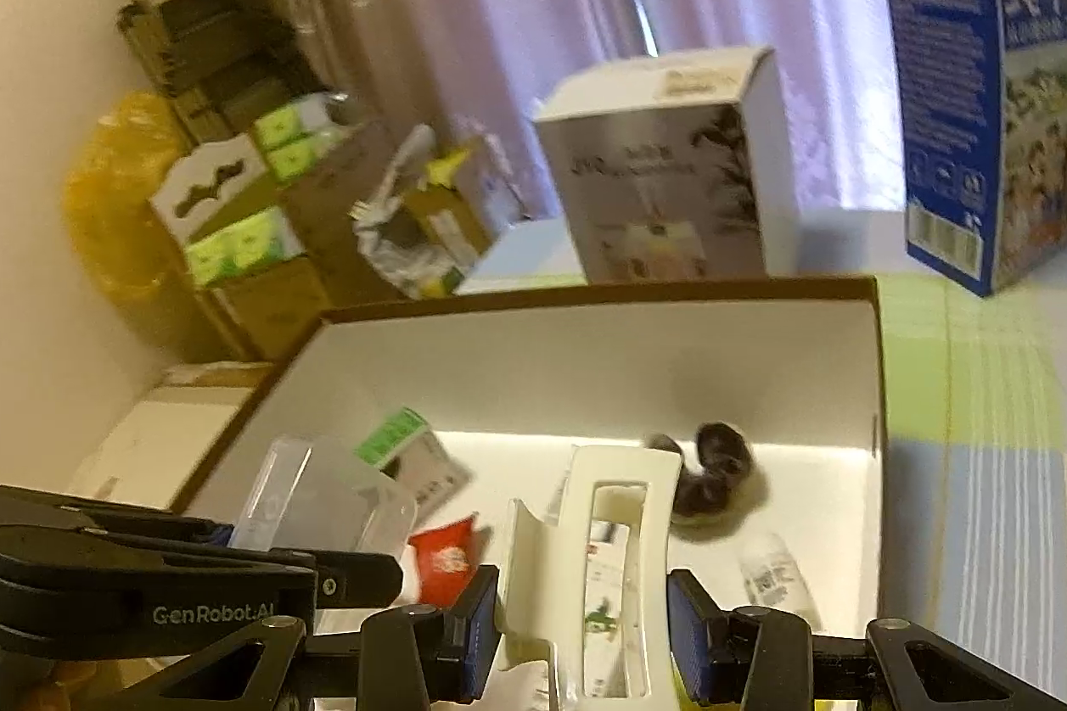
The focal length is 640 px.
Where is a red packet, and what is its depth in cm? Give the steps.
Pixel: (446, 565)
Edges: (417, 568), (473, 558)
Size in pixels = sqrt((473 - 417)^2 + (568 - 558)^2) = 57 px
Physical size ≈ 3.2 cm
Depth = focal length * physical size / size in pixels = 640 * 3.2 / 57 = 35.9 cm
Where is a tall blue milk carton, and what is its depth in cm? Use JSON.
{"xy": [1002, 6], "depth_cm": 25.4}
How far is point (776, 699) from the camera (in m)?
0.070
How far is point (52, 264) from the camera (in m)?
1.088
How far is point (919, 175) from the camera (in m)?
0.399
